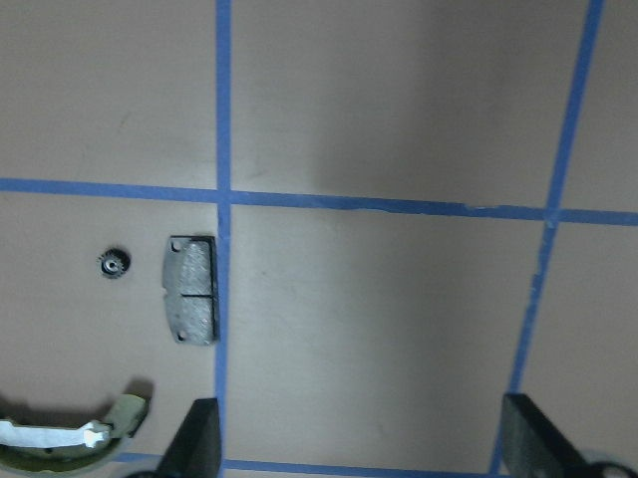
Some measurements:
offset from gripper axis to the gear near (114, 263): 20.3 cm left / 0.7 cm up
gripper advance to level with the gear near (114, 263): 26.0 cm
